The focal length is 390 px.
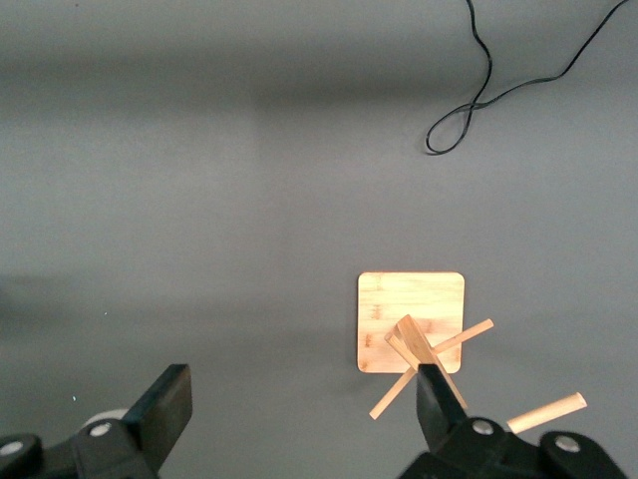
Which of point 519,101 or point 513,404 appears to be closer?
point 519,101

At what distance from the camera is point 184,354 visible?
62.3 cm

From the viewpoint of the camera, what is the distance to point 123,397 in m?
0.64

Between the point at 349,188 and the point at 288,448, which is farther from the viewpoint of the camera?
the point at 288,448

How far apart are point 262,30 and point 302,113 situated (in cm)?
13.0

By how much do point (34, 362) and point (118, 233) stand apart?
0.886ft

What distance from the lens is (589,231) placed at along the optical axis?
57.1 cm

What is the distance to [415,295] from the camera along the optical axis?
58.2 centimetres

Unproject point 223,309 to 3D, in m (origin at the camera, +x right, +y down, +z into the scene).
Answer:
(-0.155, 0.109, 0.611)

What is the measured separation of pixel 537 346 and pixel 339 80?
1.662ft

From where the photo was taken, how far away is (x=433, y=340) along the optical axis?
0.59 metres

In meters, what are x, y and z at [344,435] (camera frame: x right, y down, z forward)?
(0.037, 0.319, 0.630)

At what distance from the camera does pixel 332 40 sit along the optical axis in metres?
0.55

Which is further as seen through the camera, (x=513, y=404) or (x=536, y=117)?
(x=513, y=404)

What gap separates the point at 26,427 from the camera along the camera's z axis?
65.2 centimetres

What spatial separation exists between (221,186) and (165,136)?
0.11m

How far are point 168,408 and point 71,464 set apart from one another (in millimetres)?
34

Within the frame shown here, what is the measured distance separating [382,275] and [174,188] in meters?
0.34

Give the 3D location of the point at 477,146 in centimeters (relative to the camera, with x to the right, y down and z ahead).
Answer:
(22.7, -13.9, 56.2)

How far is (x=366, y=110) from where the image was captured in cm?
56.2

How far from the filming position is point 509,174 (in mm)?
565
